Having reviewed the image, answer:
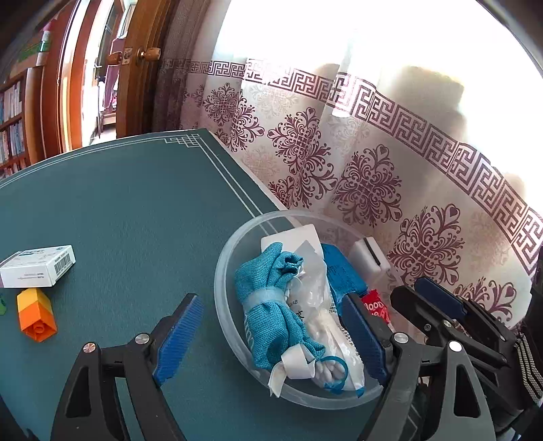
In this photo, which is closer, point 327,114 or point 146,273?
point 146,273

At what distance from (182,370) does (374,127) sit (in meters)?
0.355

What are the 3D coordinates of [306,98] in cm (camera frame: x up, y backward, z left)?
(26.7, -33.1, -6.4)

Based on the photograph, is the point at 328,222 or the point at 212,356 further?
the point at 328,222

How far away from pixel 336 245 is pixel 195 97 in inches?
29.48

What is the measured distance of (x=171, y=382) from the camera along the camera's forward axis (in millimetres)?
121

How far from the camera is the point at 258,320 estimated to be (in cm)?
13.1

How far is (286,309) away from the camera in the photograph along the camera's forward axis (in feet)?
0.450

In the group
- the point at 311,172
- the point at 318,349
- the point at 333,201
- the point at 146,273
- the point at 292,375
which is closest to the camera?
the point at 292,375

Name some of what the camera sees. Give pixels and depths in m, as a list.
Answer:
- pouch [272,305]: 0.136 m
- bowl [224,271]: 0.171 m

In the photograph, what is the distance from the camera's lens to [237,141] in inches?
15.40

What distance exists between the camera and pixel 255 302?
143mm

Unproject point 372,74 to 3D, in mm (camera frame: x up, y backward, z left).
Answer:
(188, -163, -113)

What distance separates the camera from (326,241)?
0.927ft

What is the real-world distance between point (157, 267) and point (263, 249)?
111mm

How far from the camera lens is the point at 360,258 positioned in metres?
0.222

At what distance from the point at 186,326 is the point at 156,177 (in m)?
0.274

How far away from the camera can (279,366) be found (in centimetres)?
11.3
